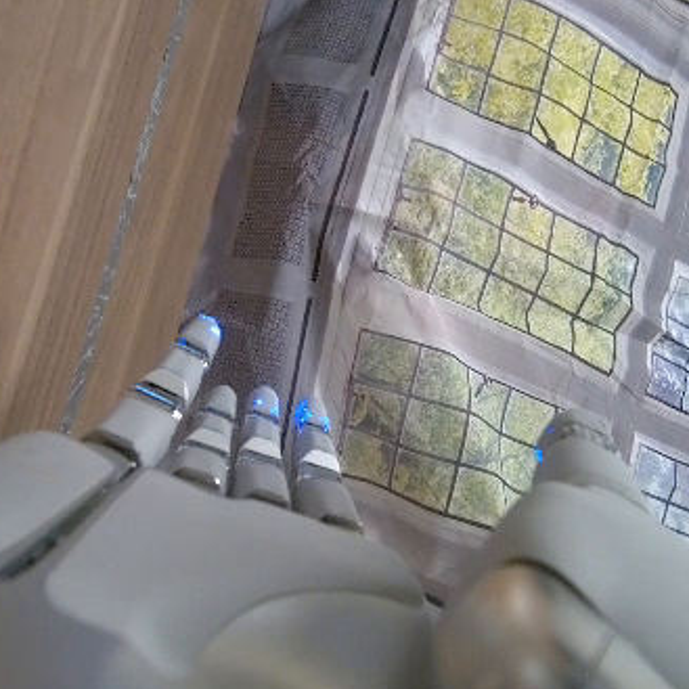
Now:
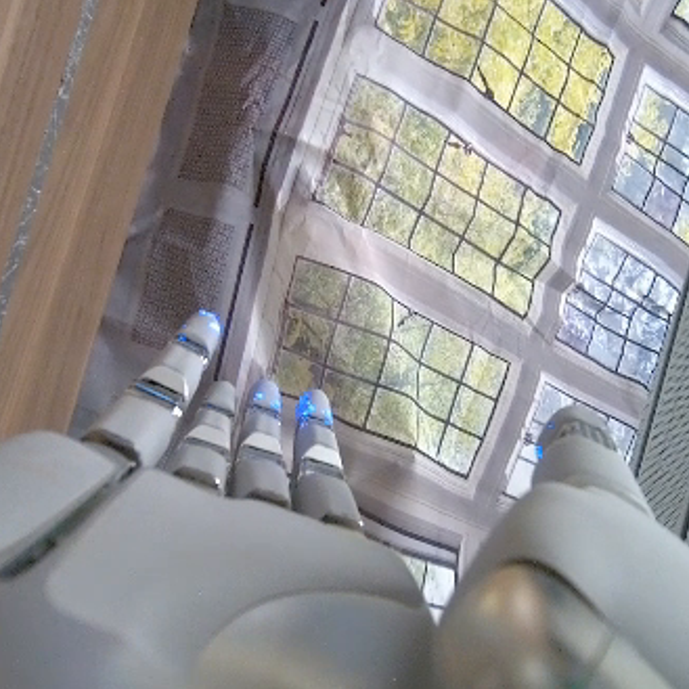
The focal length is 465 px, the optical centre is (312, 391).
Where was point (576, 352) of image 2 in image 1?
[670, 407]
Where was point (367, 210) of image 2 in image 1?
[432, 275]
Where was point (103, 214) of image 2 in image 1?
[162, 305]
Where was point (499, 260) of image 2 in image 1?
[576, 315]
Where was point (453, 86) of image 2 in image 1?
[513, 141]
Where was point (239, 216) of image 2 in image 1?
[297, 292]
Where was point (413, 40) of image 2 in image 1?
[467, 99]
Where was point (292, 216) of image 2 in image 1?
[353, 288]
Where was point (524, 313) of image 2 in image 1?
[609, 369]
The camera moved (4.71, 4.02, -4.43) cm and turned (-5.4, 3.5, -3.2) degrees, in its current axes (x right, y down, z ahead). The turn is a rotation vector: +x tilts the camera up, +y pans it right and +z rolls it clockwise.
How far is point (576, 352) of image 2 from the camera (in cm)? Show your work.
In image 1: (670, 407)
Lens distortion: small
Corrected for the turn = (670, 407) rotated by (5.4, -3.5, 3.2) degrees = (626, 382)
Disparity in x = 626 - 576 = 50 px
Pixels from centre = 626 - 312 = 314 px
Depth = (focal length × move right - pixels from centre × move ahead) / disparity = (465 × 4.71 - 314 × (-4.43)) / 50 = (2190.15 - (-1391.02)) / 50 = 3581.17 / 50 = 71.6 cm
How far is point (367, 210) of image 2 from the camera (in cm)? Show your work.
In image 1: (432, 275)
Lens distortion: small, but non-square pixels can throw off triangulation
Depth ≈ 58.0 cm
